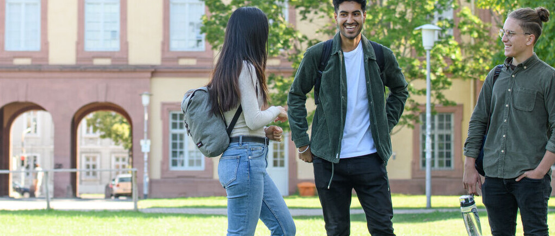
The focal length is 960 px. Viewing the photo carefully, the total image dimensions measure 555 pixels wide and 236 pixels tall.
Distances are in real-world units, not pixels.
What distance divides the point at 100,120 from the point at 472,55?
2749 centimetres

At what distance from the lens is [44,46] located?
110ft

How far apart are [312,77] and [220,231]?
9.57 m

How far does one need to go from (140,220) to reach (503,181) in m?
13.1

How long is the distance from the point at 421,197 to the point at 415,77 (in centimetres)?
615

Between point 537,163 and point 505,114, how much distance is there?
37 centimetres

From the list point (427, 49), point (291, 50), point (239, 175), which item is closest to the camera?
point (239, 175)

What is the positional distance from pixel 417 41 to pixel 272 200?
19.7 metres

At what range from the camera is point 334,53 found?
5.71 m

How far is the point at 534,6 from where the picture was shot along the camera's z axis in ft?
69.0

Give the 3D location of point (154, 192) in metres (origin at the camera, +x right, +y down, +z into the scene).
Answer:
(-4.37, 2.65, 33.76)

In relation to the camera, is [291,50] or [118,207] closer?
[118,207]

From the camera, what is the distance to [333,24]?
1185 inches

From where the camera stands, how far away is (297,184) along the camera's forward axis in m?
33.9

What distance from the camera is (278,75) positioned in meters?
30.2

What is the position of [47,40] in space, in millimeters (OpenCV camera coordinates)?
(-8204, -2780, 33666)

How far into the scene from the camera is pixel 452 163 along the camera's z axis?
35.5 meters

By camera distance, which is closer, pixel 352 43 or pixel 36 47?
pixel 352 43

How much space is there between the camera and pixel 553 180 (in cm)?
3327

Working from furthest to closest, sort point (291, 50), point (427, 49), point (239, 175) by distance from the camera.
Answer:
1. point (291, 50)
2. point (427, 49)
3. point (239, 175)

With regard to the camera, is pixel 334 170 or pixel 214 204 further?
pixel 214 204

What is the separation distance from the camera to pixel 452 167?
35498 millimetres

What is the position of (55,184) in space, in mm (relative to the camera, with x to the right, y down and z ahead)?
(-7293, 2193, 31084)
